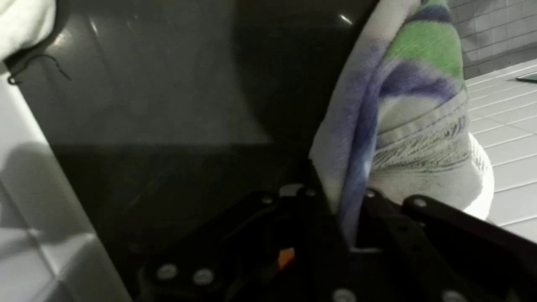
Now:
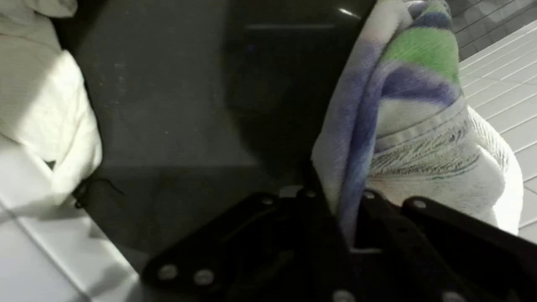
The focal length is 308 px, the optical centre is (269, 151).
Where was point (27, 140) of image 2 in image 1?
out of view
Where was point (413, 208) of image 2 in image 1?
on the gripper
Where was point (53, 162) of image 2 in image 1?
out of view
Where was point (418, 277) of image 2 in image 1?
on the gripper
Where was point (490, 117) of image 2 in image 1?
hidden
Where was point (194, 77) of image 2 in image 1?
out of view
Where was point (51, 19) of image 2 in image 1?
out of view
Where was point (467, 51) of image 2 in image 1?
hidden
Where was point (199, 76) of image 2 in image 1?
out of view
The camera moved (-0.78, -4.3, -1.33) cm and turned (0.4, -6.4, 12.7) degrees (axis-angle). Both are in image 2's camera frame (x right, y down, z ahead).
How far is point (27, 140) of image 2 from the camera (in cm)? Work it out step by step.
Match in image 1: out of view, so can't triangulate
Estimated depth ≈ 17.0 cm
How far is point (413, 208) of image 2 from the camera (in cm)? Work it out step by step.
Match in image 1: it moves with the camera, so can't triangulate
Estimated depth ≈ 11.8 cm
